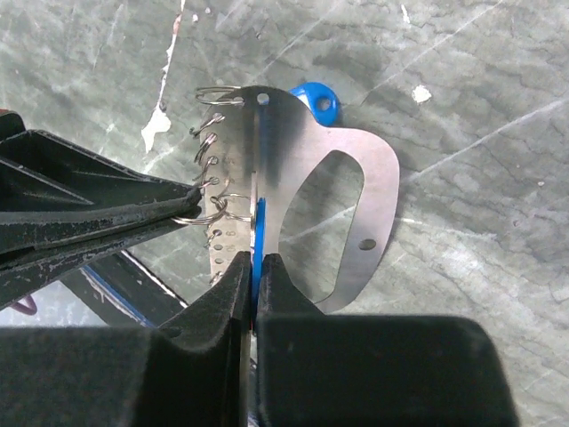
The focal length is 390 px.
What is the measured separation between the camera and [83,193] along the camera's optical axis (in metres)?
0.15

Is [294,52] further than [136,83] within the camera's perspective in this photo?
No

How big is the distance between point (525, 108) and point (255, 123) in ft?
0.32

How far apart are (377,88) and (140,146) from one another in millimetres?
154

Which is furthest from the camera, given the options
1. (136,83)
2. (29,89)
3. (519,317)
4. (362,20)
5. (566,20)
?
(29,89)

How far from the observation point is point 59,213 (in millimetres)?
132

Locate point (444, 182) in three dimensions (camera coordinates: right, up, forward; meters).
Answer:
(0.067, 0.013, 0.162)

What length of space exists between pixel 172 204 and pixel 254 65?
80mm

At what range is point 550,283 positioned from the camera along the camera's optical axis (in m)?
0.16

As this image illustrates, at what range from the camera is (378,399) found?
30mm

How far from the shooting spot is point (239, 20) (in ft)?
0.56

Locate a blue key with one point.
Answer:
[257,229]

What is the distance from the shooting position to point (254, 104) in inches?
5.67

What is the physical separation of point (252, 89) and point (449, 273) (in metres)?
0.12

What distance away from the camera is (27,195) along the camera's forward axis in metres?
0.14

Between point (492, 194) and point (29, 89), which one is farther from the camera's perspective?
point (29, 89)

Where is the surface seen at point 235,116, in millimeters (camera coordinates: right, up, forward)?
(-19, 36, 144)

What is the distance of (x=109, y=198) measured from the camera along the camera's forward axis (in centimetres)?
14.3

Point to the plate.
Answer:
(284, 151)
